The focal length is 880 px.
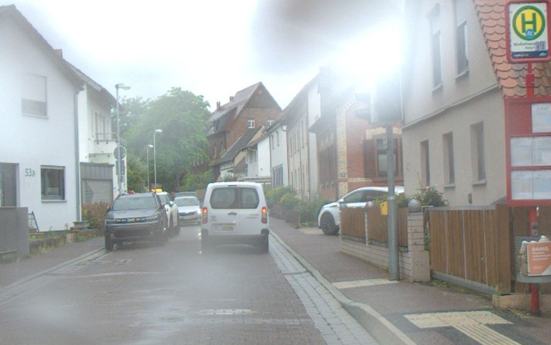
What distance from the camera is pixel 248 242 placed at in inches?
869

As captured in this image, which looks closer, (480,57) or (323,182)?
(480,57)

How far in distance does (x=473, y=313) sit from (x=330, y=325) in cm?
163

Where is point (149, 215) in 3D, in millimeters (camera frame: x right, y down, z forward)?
(-3856, 1249, 26877)

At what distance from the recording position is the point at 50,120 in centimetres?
3189

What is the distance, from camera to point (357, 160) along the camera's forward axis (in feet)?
123

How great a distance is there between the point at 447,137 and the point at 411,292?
6.78 metres

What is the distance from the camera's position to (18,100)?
3005 centimetres

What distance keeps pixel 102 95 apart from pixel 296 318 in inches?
1794

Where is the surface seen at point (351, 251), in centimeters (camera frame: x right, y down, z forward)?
(171, 169, 1980)

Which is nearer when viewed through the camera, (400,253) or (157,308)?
(157,308)

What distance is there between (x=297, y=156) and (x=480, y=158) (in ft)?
146

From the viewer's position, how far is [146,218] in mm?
26696

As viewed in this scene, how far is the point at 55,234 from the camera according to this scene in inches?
1186

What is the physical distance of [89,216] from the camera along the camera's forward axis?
34.4m

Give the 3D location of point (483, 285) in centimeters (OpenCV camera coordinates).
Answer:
(257, 132, 1096)

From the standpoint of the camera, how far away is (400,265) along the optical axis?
1403 cm

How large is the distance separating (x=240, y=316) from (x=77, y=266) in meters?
10.9

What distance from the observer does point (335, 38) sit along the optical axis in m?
14.3

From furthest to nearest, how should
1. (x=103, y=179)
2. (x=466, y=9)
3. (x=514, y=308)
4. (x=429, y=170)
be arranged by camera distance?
(x=103, y=179)
(x=429, y=170)
(x=466, y=9)
(x=514, y=308)

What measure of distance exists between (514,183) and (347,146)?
28292 mm

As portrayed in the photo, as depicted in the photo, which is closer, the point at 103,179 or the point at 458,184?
the point at 458,184

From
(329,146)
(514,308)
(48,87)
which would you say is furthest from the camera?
(329,146)
